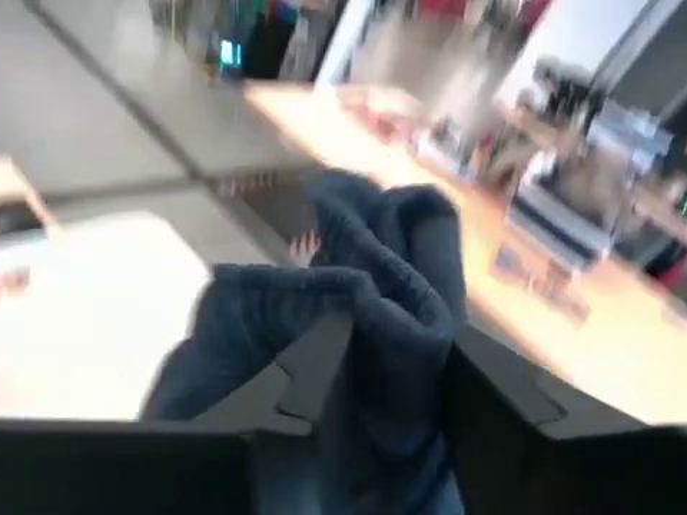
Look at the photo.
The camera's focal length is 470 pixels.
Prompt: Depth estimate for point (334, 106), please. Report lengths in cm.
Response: 119 cm

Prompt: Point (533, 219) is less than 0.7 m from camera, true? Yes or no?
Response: no

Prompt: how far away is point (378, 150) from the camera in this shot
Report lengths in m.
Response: 1.10 m

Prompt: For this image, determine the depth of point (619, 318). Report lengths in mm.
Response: 971 mm

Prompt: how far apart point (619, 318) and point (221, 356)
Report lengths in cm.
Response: 106 cm

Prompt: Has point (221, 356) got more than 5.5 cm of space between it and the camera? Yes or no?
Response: yes

